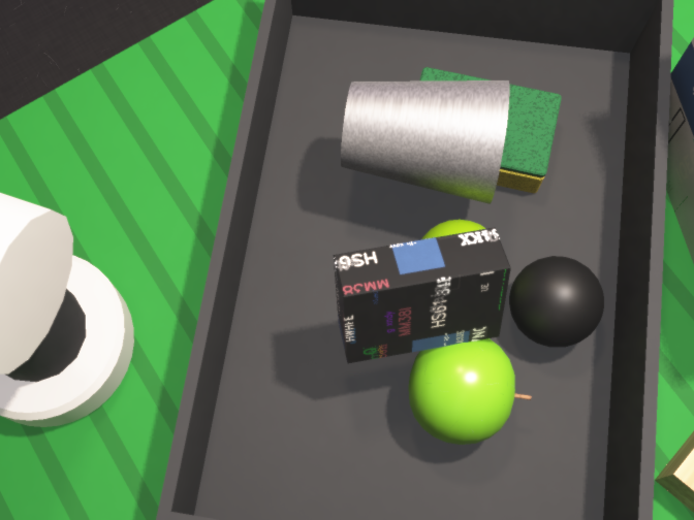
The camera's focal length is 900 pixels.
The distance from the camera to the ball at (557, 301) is 540 millimetres.
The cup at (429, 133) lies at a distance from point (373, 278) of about 104 millimetres.
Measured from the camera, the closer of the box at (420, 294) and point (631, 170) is the box at (420, 294).
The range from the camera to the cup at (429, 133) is 529 millimetres.
